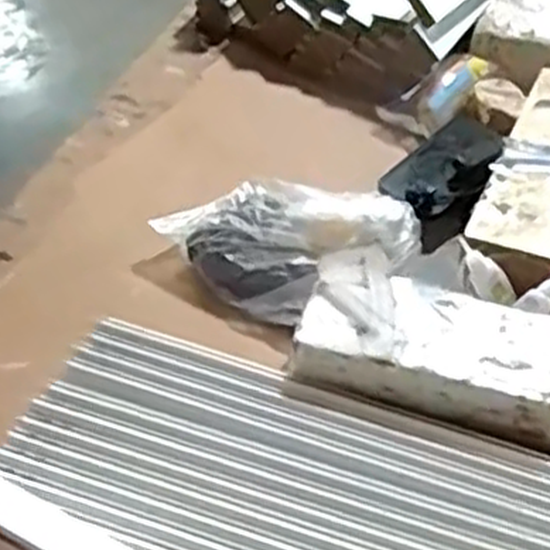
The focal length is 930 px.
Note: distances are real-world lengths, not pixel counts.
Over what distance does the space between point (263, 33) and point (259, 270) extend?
449mm

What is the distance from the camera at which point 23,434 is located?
0.756 meters

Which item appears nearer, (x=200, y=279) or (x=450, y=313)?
(x=450, y=313)

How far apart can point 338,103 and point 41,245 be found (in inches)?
16.55

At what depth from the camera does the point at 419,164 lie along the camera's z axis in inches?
41.99

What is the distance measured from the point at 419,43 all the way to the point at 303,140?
0.637 ft

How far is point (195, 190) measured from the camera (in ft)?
3.419

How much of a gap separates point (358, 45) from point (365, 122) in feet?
0.306

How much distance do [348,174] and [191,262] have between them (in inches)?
11.12

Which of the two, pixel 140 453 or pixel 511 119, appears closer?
pixel 140 453

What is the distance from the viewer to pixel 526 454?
72.9cm

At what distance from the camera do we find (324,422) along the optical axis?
761 millimetres

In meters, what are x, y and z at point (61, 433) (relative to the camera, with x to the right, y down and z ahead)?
(-0.176, 0.130, 0.761)

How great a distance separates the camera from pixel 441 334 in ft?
2.546

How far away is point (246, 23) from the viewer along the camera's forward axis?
1.290m

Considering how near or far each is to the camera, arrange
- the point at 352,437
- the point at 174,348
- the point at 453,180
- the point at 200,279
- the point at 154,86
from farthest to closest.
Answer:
the point at 154,86 > the point at 453,180 > the point at 200,279 > the point at 174,348 > the point at 352,437

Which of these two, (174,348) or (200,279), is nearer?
(174,348)

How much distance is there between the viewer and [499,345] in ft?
2.542

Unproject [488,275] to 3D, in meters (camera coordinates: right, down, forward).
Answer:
(0.202, 0.000, 0.877)

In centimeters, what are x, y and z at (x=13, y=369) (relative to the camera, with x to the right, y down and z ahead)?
(-24.7, 9.0, 87.6)

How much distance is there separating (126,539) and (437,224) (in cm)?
49.6

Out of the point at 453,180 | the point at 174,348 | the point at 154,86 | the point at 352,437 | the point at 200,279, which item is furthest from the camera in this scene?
the point at 154,86

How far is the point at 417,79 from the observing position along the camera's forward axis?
116.4 cm
